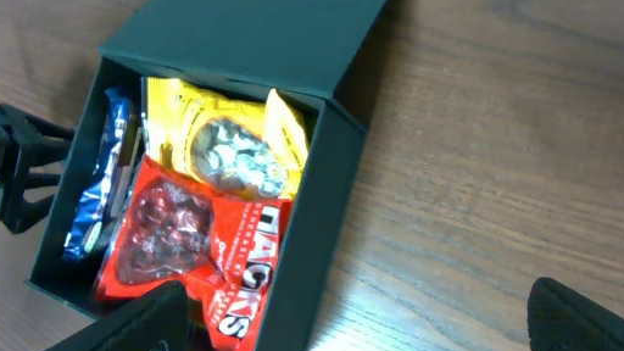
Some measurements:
### If the robot finishes with the lid at 260,17 and moves on to the blue stick wrapper at 92,205, is its sideways motion in the image to the left or right? Return JSON.
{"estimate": "left"}

### When the blue stick wrapper at 92,205 is pulled away from the lid at 260,17, which side of the blue stick wrapper at 92,205 goes last, left or right? Return JSON.
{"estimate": "right"}

